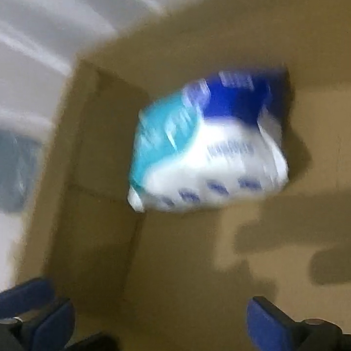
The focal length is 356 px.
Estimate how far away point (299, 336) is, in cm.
8.4
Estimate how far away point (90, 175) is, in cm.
28.4
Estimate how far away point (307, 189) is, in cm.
20.9
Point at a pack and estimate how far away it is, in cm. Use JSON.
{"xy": [207, 146], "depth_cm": 20.5}
